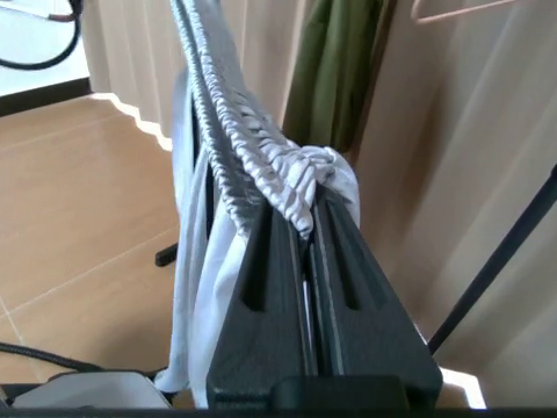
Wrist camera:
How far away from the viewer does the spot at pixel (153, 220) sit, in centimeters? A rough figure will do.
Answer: 140 centimeters
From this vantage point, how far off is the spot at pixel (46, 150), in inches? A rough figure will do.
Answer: 64 inches
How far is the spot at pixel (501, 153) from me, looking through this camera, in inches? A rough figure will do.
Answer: 27 inches
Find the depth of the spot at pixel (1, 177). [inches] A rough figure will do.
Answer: 60 inches
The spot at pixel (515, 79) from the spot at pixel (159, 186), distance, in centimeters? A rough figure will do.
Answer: 124 centimeters
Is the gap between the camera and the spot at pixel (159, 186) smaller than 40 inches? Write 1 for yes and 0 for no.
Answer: 0
